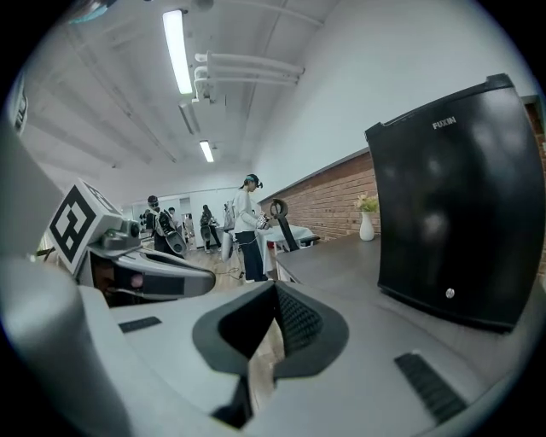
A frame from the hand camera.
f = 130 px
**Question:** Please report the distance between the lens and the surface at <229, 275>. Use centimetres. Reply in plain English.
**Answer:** Looking through the camera, the surface at <229, 275> is about 220.4 cm away.

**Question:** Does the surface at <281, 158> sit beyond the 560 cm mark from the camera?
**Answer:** No

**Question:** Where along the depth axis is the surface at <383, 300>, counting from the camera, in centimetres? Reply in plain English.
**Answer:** The surface at <383, 300> is at a depth of 27.6 cm.

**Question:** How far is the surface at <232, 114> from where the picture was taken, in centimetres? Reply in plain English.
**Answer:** The z-distance from the camera to the surface at <232, 114> is 232.1 cm.

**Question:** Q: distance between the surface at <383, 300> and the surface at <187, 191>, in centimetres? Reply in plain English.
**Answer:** Taking depth into account, the surface at <383, 300> and the surface at <187, 191> are 518.4 cm apart.

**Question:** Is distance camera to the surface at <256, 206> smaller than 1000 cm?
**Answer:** Yes

